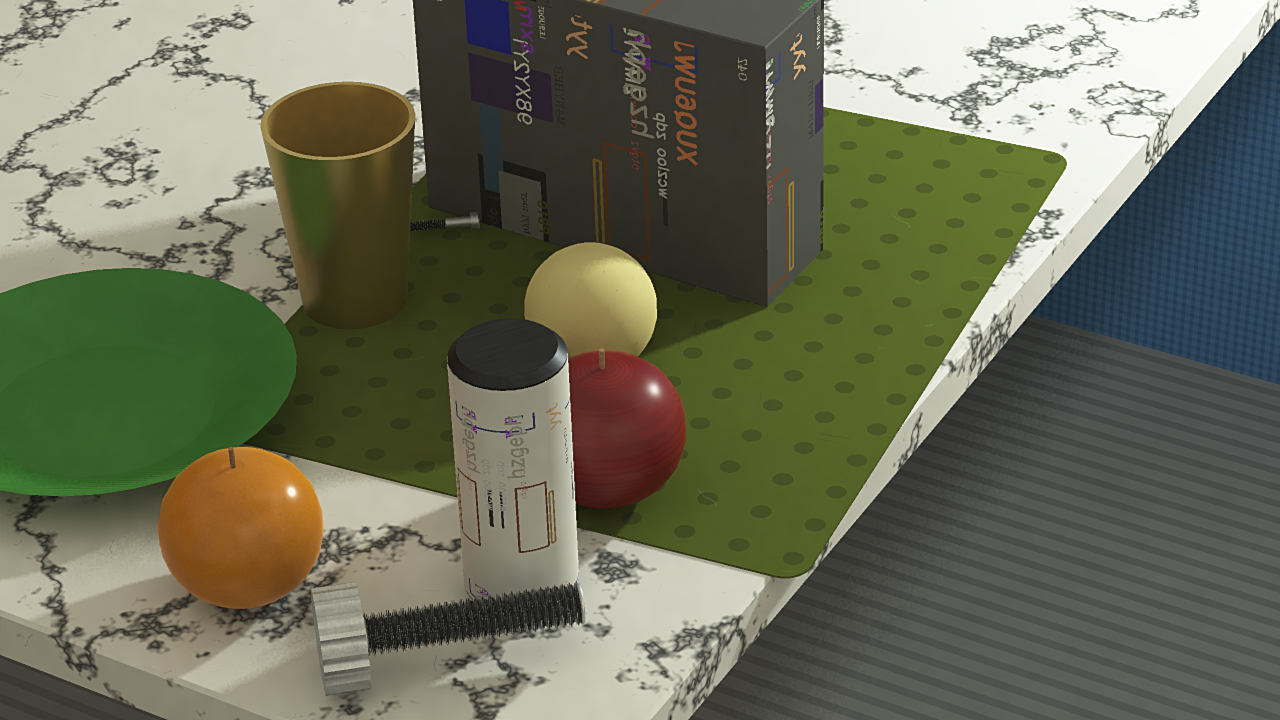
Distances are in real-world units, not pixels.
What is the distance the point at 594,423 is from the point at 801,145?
23.9 centimetres

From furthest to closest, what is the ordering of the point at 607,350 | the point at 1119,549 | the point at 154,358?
the point at 1119,549 > the point at 154,358 > the point at 607,350

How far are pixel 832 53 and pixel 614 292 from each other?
36.4 cm

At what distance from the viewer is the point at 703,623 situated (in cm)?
146.3

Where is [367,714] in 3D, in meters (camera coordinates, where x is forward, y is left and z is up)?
(1.418, 0.120, -0.156)

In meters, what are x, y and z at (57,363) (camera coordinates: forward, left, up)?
(1.641, 0.297, -0.002)

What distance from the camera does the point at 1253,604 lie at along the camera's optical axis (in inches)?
107.51

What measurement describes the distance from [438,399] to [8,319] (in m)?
0.23

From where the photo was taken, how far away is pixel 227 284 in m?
1.66

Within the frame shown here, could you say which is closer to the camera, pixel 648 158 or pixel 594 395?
pixel 594 395

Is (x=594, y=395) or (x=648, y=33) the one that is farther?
(x=648, y=33)

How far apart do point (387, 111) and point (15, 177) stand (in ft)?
0.88

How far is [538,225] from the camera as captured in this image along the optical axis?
5.661 feet

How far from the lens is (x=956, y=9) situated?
1.93m

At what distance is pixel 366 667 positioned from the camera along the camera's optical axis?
4.609 ft

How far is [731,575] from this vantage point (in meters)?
1.49

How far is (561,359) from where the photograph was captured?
1.41 m
